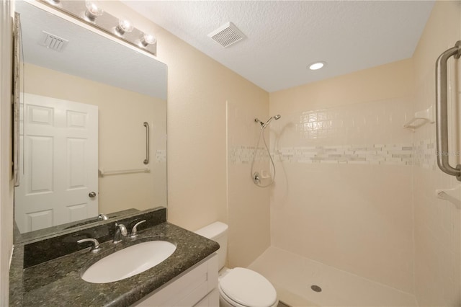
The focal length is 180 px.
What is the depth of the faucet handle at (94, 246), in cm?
94.7
